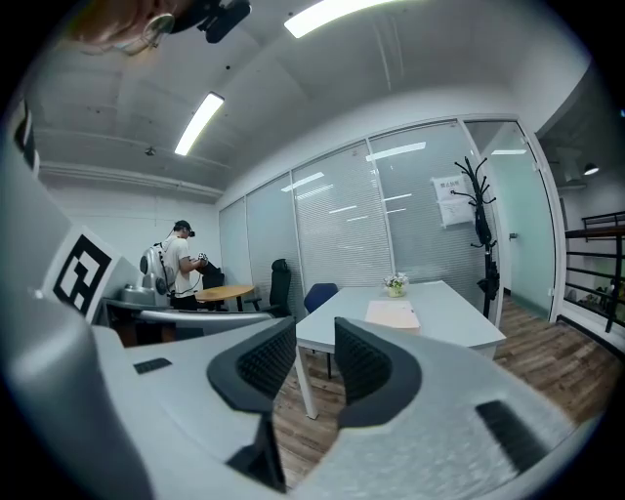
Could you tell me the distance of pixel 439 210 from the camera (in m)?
1.070

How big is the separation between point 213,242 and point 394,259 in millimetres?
3418

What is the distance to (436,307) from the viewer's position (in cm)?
65.7

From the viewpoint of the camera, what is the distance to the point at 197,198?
2.798 metres

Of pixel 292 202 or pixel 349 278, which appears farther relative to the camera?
pixel 292 202

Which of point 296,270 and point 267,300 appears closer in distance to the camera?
point 296,270

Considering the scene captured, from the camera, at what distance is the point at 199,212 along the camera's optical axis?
2.795 meters

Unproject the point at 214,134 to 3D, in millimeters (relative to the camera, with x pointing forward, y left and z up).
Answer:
(2130, 1960, 2179)

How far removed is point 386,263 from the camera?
133.6cm

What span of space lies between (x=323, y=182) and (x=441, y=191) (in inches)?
49.14

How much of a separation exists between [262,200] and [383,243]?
6.114ft

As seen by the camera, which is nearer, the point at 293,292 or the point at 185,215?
the point at 293,292

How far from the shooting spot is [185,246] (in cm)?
123.6

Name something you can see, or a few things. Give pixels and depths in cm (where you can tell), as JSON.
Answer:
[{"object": "table", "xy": [449, 317]}, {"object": "person", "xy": [181, 269], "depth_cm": 119.0}, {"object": "folder", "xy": [392, 313], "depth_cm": 62.1}]

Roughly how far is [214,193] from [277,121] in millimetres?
2024

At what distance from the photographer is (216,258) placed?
2890 millimetres

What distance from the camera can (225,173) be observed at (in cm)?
297.1

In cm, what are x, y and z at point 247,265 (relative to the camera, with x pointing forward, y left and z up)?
(239.6, 115.6, -33.7)
